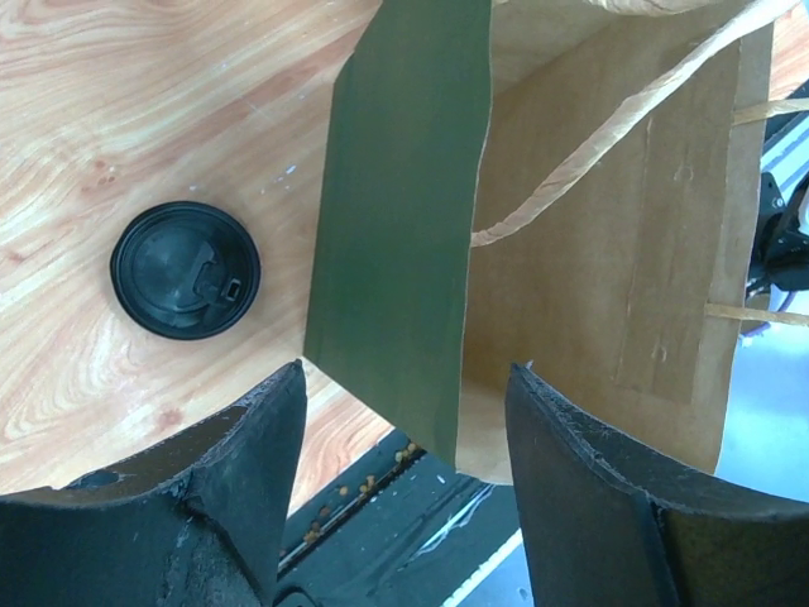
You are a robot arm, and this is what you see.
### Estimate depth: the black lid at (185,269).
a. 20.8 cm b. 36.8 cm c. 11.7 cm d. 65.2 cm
b.

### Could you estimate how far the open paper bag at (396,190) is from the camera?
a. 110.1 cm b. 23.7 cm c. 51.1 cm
b.

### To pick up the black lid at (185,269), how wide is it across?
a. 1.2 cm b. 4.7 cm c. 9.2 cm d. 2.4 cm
c.

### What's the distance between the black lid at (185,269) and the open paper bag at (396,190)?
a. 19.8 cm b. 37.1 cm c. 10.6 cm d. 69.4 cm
a.

